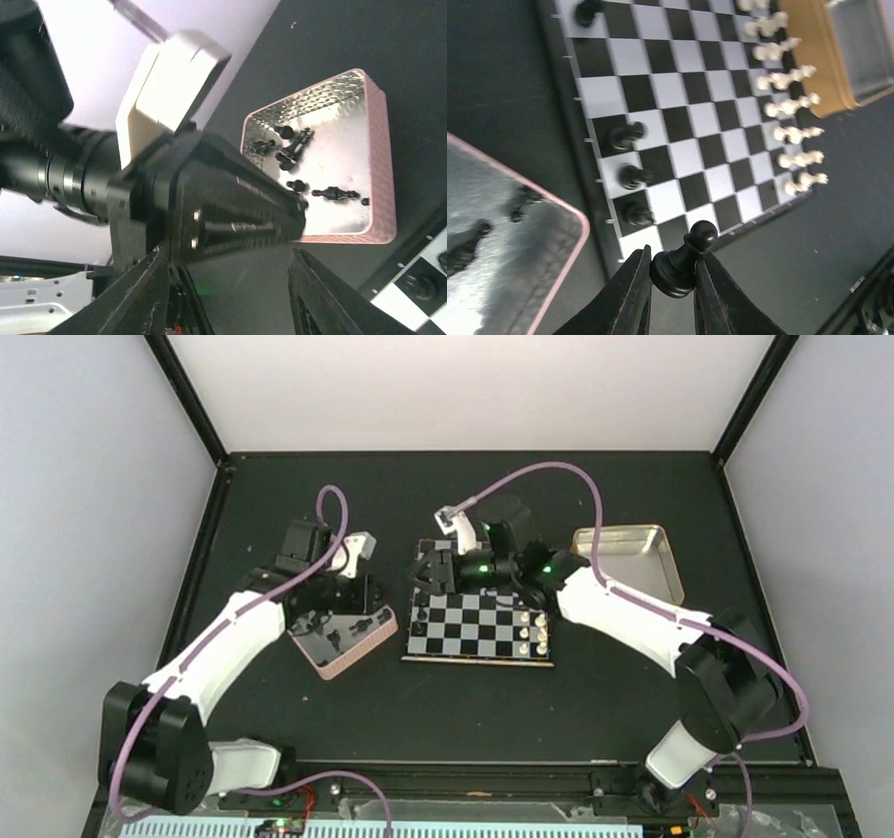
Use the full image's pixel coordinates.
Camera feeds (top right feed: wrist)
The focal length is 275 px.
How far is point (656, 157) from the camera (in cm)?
23.4
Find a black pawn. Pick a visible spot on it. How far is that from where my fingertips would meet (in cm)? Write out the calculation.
Where the fingertips would meet: pixel (673, 263), depth ≈ 9.6 cm
Black pawn: pixel (683, 260), depth ≈ 8.6 cm
Ahead = object depth - fingertip depth = 8.6 - 9.6 = -1.0 cm
Right of the fingertips ≈ 0.3 cm
Down from the fingertips ≈ -0.4 cm
Total distance = √(ahead² + right² + down²) = √((-1.0)² + 0.3² + (-0.4)²) = 1.1 cm
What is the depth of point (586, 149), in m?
0.205
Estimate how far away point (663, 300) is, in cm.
24.1
